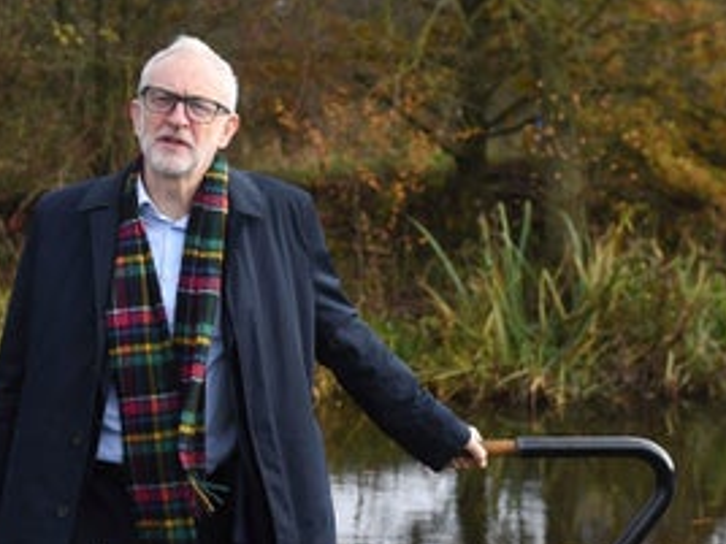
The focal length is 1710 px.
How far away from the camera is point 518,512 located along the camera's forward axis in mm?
9977

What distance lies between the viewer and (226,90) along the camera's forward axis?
11.0ft

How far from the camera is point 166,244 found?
134 inches

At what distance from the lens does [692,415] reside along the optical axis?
13818 millimetres

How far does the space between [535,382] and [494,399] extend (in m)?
0.50

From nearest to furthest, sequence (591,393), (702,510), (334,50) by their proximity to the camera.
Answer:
1. (702,510)
2. (591,393)
3. (334,50)

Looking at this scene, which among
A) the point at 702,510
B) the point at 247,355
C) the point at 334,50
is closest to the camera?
the point at 247,355

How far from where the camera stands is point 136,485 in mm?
3354

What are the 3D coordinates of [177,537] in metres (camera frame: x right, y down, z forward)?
(-0.37, 0.53, 3.38)

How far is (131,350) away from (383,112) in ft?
44.4

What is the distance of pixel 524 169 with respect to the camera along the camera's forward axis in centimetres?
1881

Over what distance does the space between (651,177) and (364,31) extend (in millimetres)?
3496

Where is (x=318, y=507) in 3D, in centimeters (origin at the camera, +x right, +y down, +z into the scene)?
(-9, 48, 347)

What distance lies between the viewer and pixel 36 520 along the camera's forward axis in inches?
130

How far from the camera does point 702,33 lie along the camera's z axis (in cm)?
1659

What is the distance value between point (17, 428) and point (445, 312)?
438 inches

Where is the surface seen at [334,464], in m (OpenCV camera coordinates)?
(-0.20, 1.29, 11.47)

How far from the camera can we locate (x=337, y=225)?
17669 mm

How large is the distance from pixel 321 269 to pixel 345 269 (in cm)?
1260

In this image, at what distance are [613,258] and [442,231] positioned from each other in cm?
406

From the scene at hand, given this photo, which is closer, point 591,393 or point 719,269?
point 591,393

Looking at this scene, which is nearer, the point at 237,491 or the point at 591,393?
the point at 237,491
